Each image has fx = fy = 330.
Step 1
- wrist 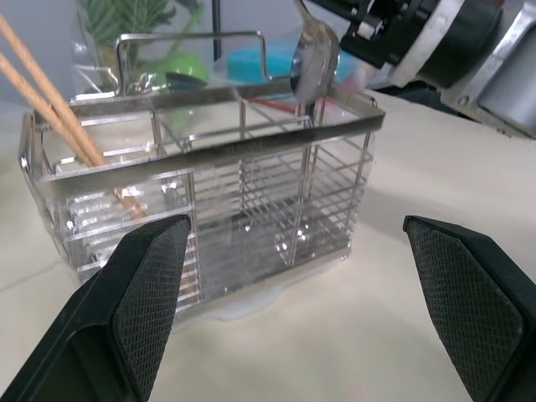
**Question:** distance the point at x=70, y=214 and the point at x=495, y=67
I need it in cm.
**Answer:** 22.4 centimetres

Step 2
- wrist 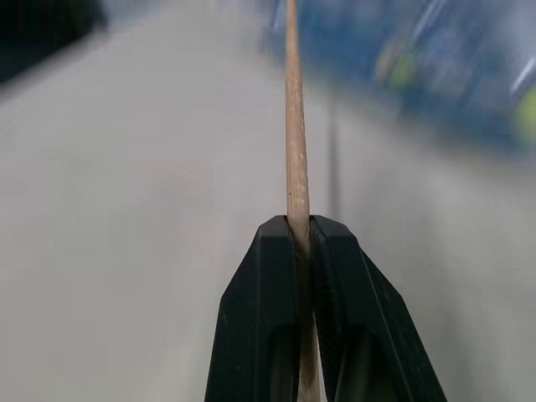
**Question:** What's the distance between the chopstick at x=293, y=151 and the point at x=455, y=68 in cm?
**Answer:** 17.4 centimetres

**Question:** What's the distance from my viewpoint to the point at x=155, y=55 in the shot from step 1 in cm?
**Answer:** 42.1 centimetres

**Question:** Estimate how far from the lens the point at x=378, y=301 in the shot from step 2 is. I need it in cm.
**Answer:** 6.2 centimetres

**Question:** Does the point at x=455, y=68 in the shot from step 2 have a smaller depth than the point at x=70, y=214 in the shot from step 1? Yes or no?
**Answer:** no

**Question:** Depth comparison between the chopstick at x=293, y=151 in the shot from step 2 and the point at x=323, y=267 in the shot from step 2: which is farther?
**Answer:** the chopstick at x=293, y=151 in the shot from step 2

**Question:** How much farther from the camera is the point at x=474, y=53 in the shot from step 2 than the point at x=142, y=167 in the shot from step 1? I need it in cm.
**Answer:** 5.7 centimetres

